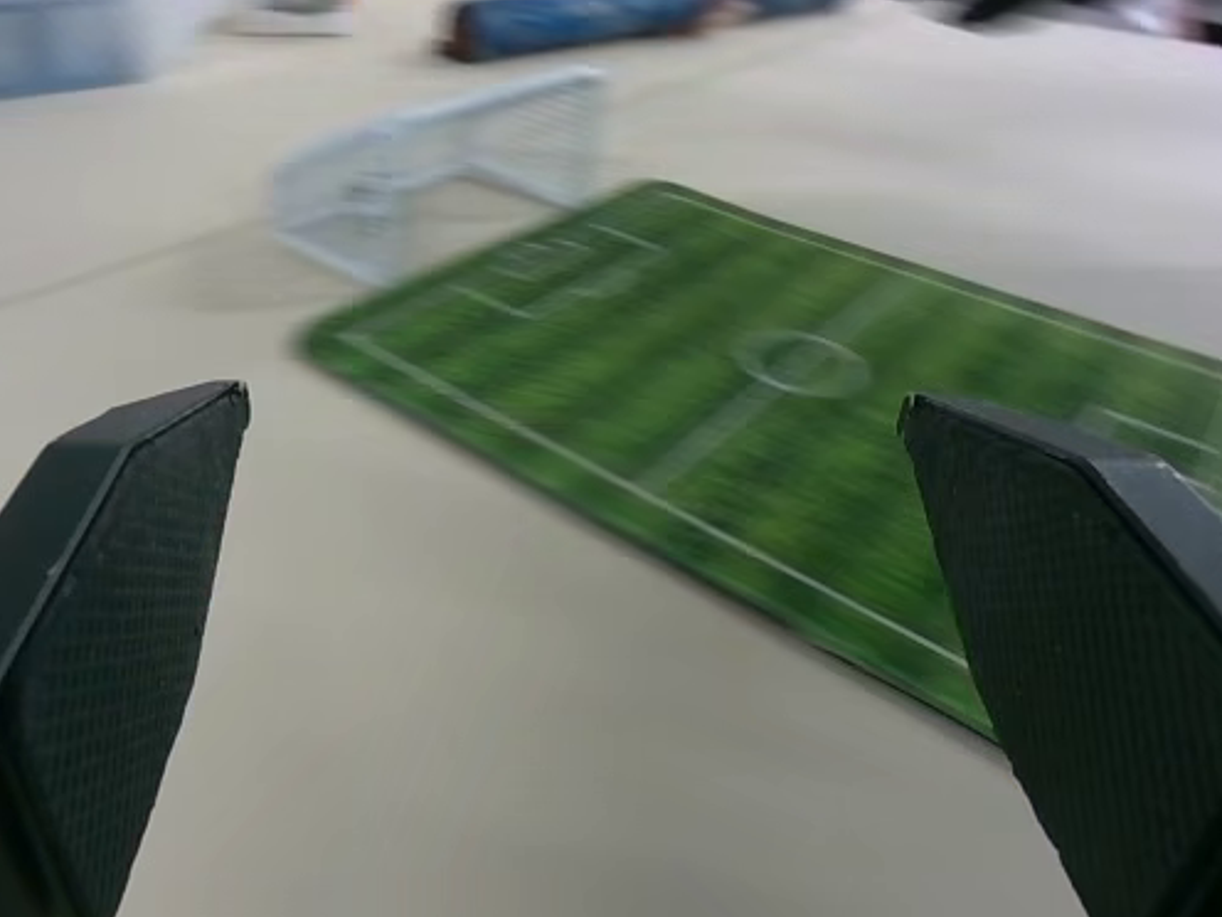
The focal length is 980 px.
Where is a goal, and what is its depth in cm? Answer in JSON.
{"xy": [380, 181], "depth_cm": 30.8}
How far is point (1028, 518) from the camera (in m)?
0.079
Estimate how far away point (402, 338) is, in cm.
29.0
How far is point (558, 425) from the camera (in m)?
0.256
